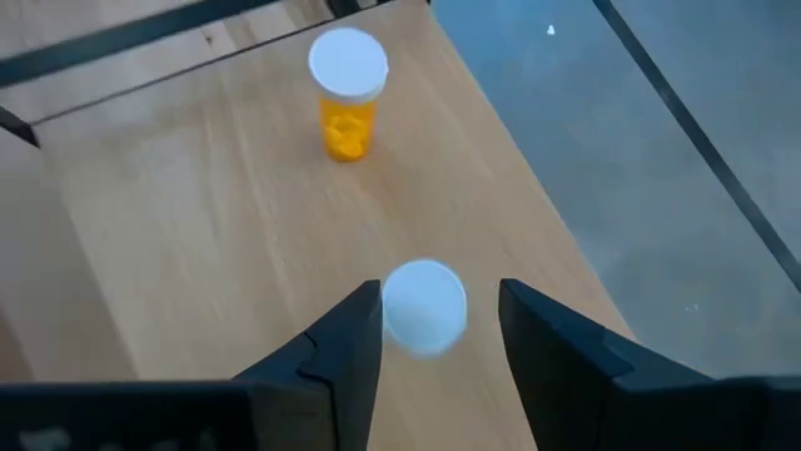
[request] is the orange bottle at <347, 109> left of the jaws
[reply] Yep.
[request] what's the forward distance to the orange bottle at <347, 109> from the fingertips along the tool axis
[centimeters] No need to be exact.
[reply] 6 centimeters ahead.
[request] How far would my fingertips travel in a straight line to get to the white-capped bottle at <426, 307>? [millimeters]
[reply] Something like 11 millimeters.
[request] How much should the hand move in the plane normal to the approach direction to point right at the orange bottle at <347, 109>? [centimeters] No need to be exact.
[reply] It's 3 centimeters left and 4 centimeters up in the gripper's frame.
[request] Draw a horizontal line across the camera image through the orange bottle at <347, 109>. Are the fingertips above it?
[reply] Nope.
